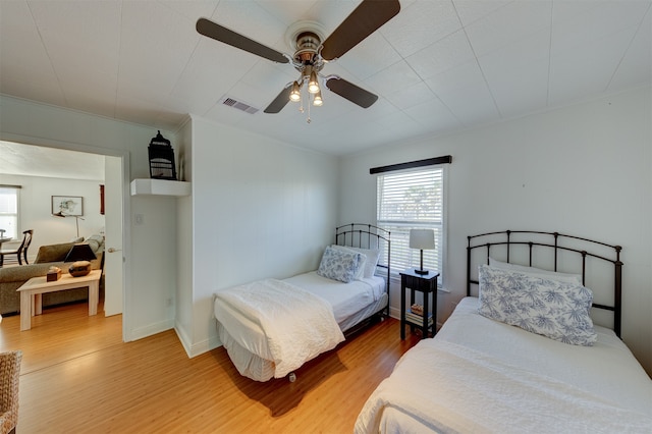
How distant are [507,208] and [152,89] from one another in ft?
11.7

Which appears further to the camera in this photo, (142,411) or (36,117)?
(36,117)

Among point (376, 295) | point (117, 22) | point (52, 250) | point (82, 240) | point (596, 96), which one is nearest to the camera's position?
point (117, 22)

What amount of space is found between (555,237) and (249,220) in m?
3.22

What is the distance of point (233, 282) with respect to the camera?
2723 millimetres

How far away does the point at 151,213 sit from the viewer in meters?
2.79

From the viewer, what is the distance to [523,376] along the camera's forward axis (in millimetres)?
1245

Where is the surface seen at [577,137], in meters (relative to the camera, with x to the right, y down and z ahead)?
(2.28, -0.73, 2.09)

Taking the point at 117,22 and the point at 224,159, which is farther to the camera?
the point at 224,159

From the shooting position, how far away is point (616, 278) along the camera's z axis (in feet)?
6.26

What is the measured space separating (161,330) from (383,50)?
3718 mm

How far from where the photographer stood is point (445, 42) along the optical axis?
4.50 ft

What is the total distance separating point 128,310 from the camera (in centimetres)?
265

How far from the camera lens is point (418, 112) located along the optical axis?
2.32 meters

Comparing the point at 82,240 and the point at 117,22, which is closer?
the point at 117,22

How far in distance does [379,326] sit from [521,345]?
1.68 meters

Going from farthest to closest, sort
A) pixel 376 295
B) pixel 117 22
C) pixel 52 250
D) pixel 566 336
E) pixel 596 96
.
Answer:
1. pixel 52 250
2. pixel 376 295
3. pixel 596 96
4. pixel 566 336
5. pixel 117 22

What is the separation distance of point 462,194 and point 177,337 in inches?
149

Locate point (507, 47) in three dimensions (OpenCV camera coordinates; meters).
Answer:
(1.11, -1.04, 1.41)

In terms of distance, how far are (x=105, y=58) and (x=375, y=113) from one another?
2.13 metres

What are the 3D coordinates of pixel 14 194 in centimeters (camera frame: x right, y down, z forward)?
(-827, -61, 612)

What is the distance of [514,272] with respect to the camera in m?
2.08

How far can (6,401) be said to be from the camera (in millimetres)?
1214
